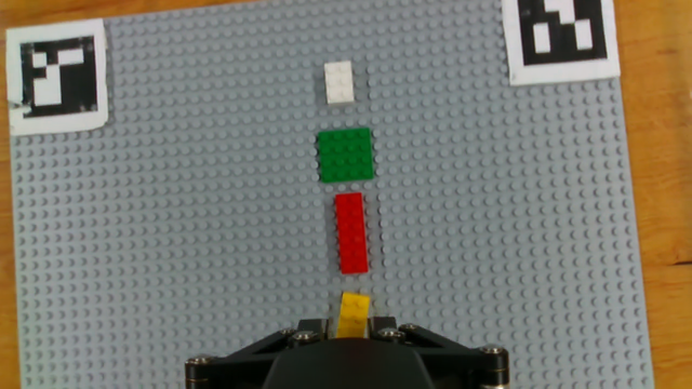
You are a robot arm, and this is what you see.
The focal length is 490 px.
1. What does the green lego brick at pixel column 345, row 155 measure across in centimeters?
3.2 cm
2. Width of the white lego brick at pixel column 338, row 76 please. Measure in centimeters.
1.6 cm
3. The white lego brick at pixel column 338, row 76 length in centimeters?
2.5 cm
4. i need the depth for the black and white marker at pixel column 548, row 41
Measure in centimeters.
29.3 cm
